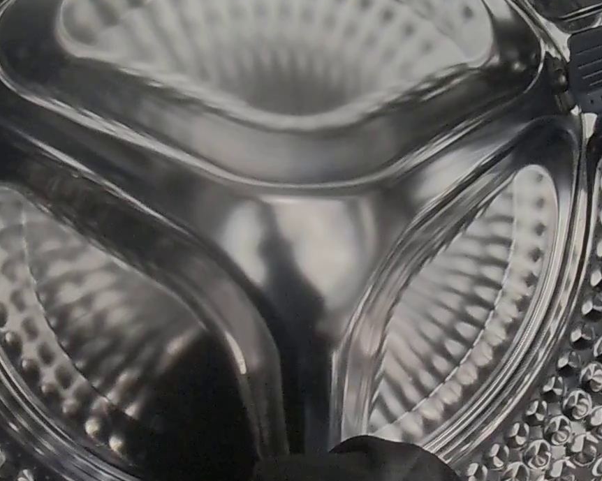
The steel drum at [274, 40] has a depth from the camera of 206 mm.
The distance from the camera to the spot at pixel [427, 131] comes out to 214 mm.
Given the spot at pixel [559, 324] and the spot at pixel [156, 158], the farther one from the lens is the spot at pixel [559, 324].
